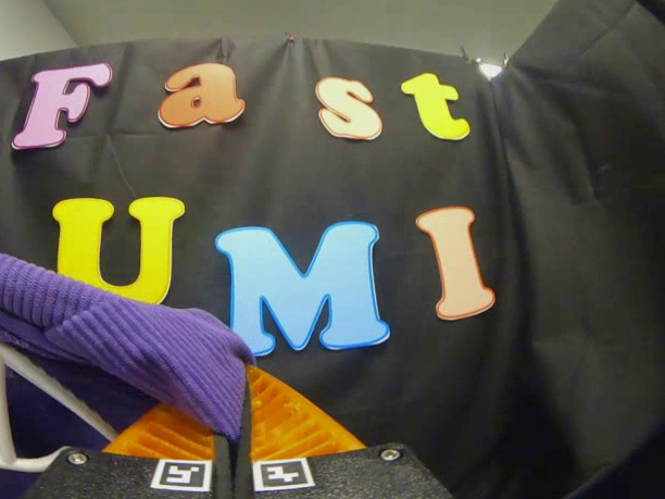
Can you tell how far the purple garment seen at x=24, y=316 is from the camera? 87 mm
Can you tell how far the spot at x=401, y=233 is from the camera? 763 mm
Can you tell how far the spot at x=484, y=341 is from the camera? 732 mm
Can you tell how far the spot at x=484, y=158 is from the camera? 879 mm
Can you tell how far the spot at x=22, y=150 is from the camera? 574 mm
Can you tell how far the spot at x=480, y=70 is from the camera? 1019 mm
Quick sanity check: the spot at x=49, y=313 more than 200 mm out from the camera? No
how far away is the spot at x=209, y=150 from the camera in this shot 727 mm
